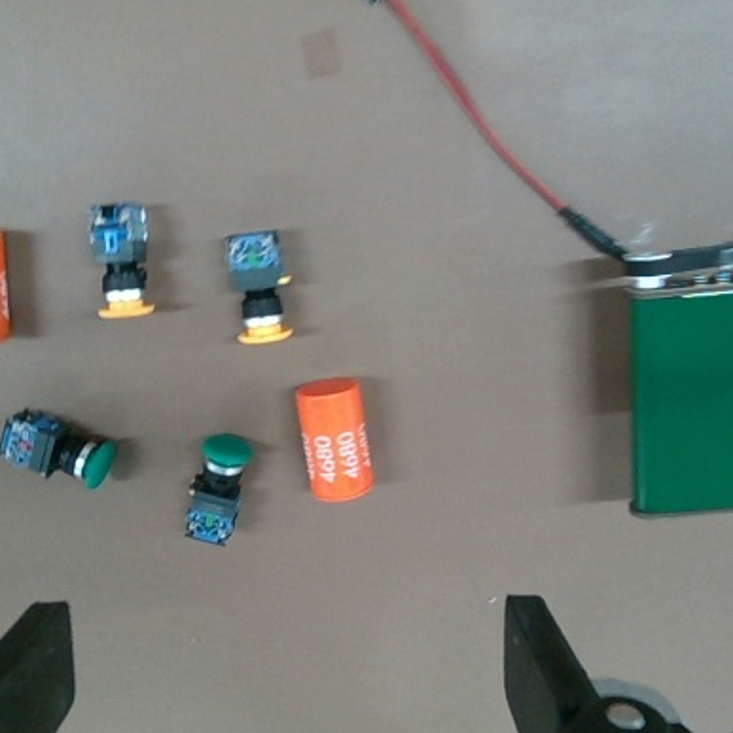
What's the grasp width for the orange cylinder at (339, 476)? 4.5 centimeters wide.
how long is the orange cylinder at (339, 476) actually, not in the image Roughly 8.7 centimeters at its longest.
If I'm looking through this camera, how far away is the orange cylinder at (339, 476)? Close to 52.6 centimeters.
